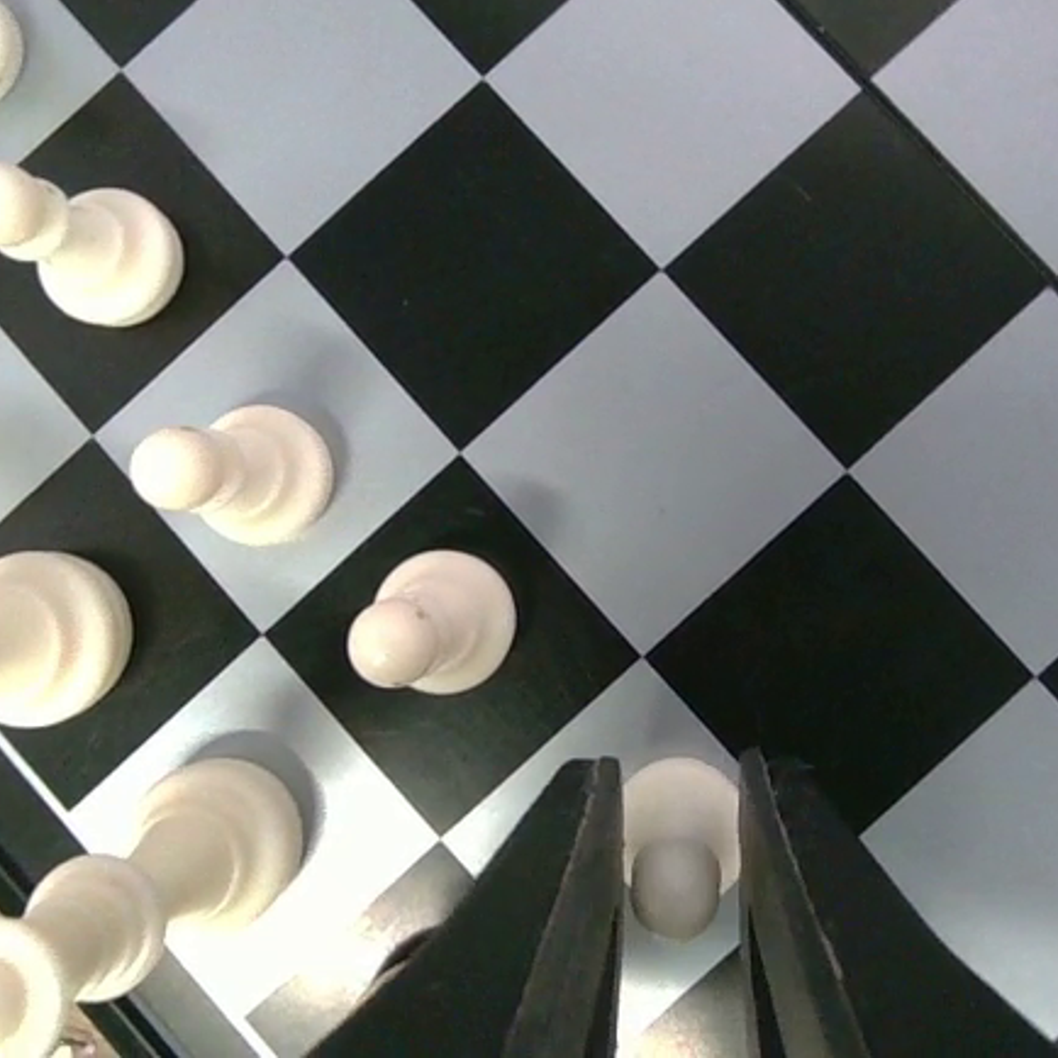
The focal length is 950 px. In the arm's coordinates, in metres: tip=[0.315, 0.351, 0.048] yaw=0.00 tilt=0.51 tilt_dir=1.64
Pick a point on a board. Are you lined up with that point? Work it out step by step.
Board: pixel (898, 301)
Where the gripper would land: (682, 791)
Error right in the picture ~ 0.025 m
Error up in the picture ~ 0.055 m
Picture right, in the arm's axes = (cos(yaw), sin(yaw)) = (cos(0.00), sin(0.00)) = (1.000, 0.000)
Picture up, in the arm's axes = (-sin(yaw), cos(yaw)) = (0.000, 1.000)
Move = error right * picture right + error up * picture up = 0.025 * (1.000, 0.000) + 0.055 * (0.000, 1.000) = (0.025, 0.055) m
New position = tip + move = (0.315, 0.351) + (0.025, 0.055) = (0.340, 0.406) m
Distance to move = sqrt(0.025**2 + 0.055**2) = 0.060 m
Lined up (within 0.02 m)? 0.060 >= 0.02, so no
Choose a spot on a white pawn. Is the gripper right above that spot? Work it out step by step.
White pawn: pixel (108, 252)
Where the gripper would land: (682, 791)
Error right in the picture ~ -0.063 m
Error up in the picture ~ 0.059 m
Picture right, in the arm's axes = (cos(yaw), sin(yaw)) = (cos(0.00), sin(0.00)) = (1.000, 0.000)
Picture up, in the arm's axes = (-sin(yaw), cos(yaw)) = (0.000, 1.000)
Move = error right * picture right + error up * picture up = -0.063 * (1.000, 0.000) + 0.059 * (0.000, 1.000) = (-0.063, 0.059) m
New position = tip + move = (0.315, 0.351) + (-0.063, 0.059) = (0.252, 0.410) m
Distance to move = sqrt((-0.063)**2 + 0.059**2) = 0.086 m
Lined up (within 0.02 m)? 0.086 >= 0.02, so no
